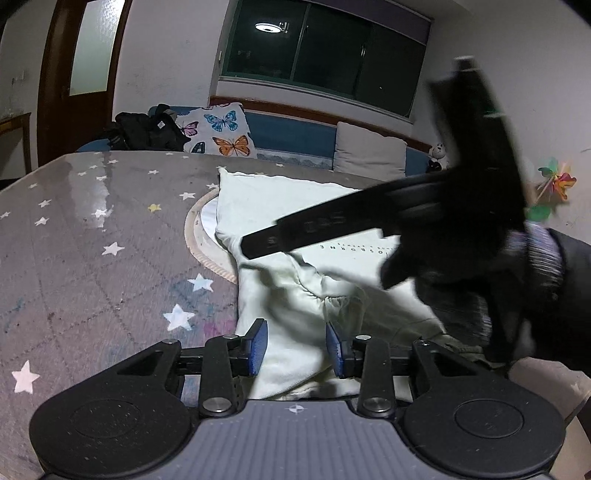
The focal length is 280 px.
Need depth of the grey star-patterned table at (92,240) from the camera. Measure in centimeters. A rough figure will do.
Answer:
About 23 cm.
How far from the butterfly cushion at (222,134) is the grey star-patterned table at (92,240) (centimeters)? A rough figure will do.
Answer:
I'd say 148 cm.
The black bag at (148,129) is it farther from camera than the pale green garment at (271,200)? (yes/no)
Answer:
yes
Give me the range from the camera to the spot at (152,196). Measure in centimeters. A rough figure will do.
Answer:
I'd say 35 cm.
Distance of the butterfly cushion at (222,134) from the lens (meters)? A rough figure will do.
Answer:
1.50 m or so.
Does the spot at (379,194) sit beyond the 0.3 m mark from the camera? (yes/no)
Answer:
no
